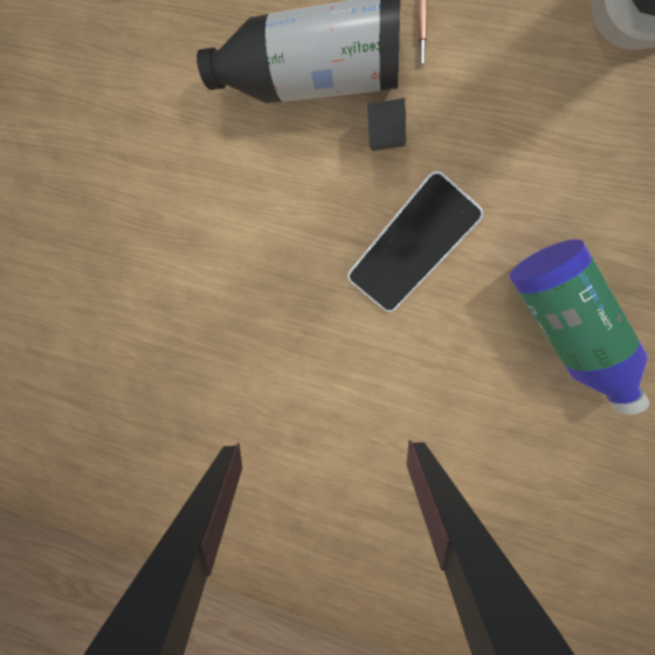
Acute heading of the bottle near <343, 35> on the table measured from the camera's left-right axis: 3°
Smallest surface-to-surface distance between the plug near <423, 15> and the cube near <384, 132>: 0.033 m
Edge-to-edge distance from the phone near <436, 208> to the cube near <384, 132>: 0.036 m
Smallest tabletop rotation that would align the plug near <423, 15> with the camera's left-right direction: 85°
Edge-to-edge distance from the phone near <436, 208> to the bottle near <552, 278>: 0.058 m
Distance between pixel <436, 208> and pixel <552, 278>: 0.123 m
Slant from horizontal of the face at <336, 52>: 19°
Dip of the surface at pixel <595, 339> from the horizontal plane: 8°
